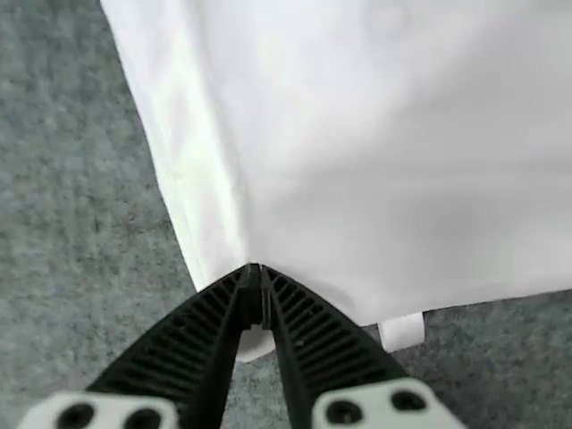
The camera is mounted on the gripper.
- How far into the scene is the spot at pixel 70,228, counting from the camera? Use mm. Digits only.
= 136
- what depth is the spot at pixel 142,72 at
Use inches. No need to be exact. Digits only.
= 5
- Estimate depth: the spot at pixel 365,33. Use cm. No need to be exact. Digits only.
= 11
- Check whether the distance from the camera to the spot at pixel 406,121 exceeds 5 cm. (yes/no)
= yes
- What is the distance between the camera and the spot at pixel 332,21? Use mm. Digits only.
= 112
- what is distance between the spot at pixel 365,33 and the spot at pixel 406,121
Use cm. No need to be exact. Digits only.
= 3
